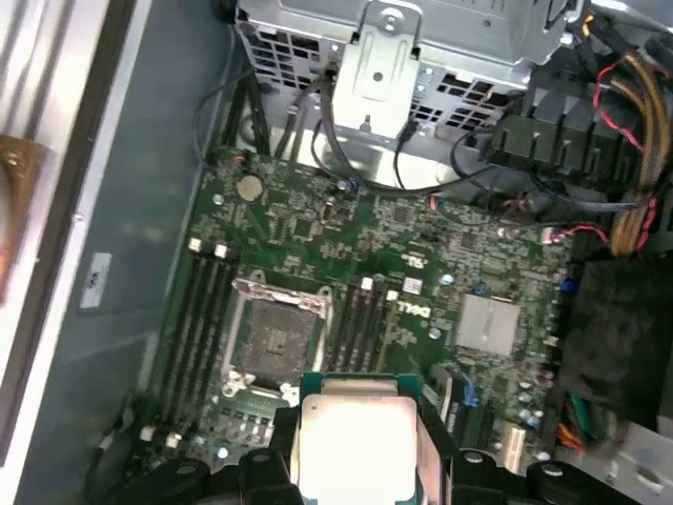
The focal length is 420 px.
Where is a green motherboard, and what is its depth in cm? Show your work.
Location: (309, 273)
Opposite edges: (170, 304), (546, 389)
Size in pixels = sqrt((546 - 170)^2 + (389 - 304)^2) = 385 px
Actual size: about 30.5 cm
Depth = focal length * actual size / size in pixels = 420 * 30.5 / 385 = 33.3 cm
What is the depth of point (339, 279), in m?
0.334
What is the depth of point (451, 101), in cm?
30.5
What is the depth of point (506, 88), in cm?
26.9
